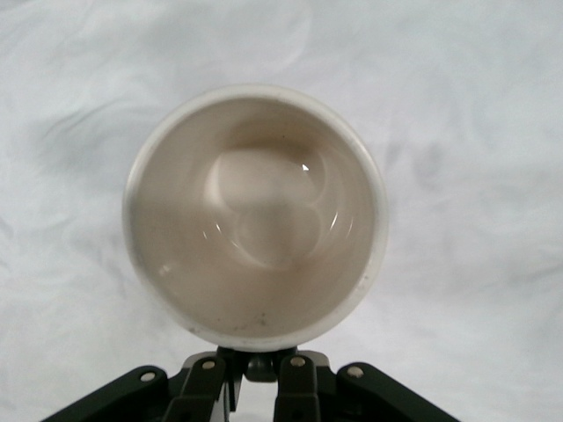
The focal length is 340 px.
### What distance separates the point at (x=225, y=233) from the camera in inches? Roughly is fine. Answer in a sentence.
It's 8 inches away.

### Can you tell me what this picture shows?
A black gripper is at the rim of an empty, off-white cup, seen from above on a wrinkled pale cloth.

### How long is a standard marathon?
A standard marathon is about 42.2 kilometres long.

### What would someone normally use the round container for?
Holding drinks

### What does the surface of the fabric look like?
It is plain and pale, with soft wrinkles and creases.

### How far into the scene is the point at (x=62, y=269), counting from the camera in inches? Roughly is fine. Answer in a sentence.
I'd estimate 14 inches.

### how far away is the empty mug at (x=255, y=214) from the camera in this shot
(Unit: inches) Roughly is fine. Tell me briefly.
Roughly 8 inches from the viewpoint.

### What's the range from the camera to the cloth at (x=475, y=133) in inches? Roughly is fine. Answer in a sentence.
The depth is 11 inches.

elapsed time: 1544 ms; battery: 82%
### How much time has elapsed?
The elapsed time is 1544 ms.

